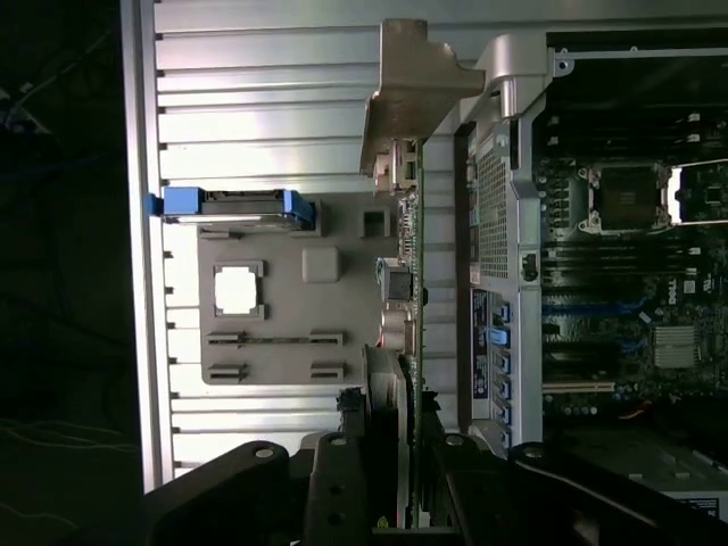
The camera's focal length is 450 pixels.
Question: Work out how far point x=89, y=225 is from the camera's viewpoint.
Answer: Depth: 1337 mm.

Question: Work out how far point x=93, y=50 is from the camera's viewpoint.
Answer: Depth: 1324 mm.

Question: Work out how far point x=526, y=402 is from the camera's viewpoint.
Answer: Depth: 329 mm.

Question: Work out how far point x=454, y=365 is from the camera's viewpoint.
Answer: Depth: 497 mm.

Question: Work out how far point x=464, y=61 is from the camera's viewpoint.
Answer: Depth: 482 mm.

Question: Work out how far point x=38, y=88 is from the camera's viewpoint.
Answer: Depth: 1341 mm.

